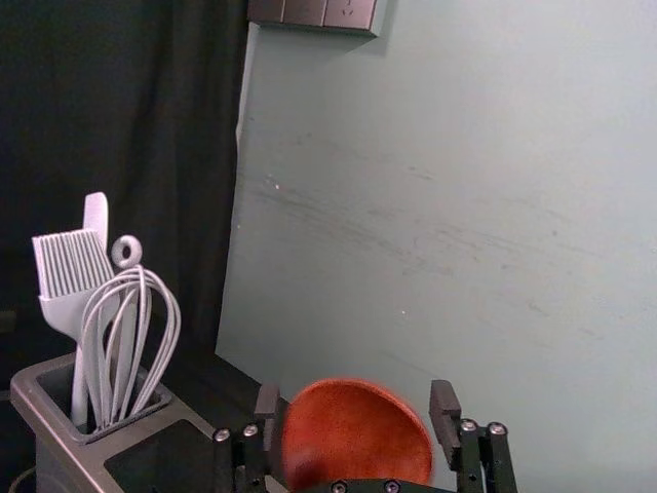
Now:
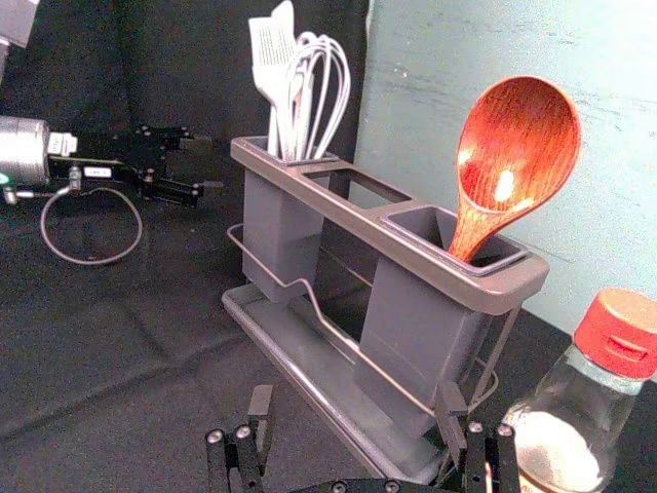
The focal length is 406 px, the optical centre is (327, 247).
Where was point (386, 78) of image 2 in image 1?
[258, 188]
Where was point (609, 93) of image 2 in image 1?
[464, 226]
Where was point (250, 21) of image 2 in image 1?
[36, 239]
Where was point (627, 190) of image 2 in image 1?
[489, 315]
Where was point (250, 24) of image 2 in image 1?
[36, 242]
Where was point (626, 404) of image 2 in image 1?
out of view
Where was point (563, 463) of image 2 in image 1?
out of view
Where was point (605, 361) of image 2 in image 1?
out of view
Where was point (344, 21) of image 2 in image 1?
[212, 130]
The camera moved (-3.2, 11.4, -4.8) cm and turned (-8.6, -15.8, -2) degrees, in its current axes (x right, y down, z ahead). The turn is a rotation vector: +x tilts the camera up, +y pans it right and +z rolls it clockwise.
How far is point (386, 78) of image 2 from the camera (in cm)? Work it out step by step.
In image 1: (258, 188)
Lens distortion: small
Without the rotation = (258, 188) rotated by (8.6, 15.8, 2) degrees = (374, 124)
Shift in y = 124 - 78 = 46 px
Pixels from centre = 124 - 247 = -123 px
Depth = (focal length × move down - pixels from centre × move ahead) / shift = (406 × 11.4 - (-123) × (-4.8)) / 46 = (4628.4 - 590.4) / 46 = 4038 / 46 = 87.8 cm
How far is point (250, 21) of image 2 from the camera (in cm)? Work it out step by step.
In image 1: (36, 239)
Lens distortion: small
Without the rotation = (36, 239) rotated by (8.6, 15.8, 2) degrees = (179, 175)
Shift in y = 175 - 21 = 154 px
Pixels from centre = 175 - 247 = -72 px
Depth = (focal length × move down - pixels from centre × move ahead) / shift = (406 × 11.4 - (-72) × (-4.8)) / 154 = (4628.4 - 345.6) / 154 = 4282.8 / 154 = 27.8 cm
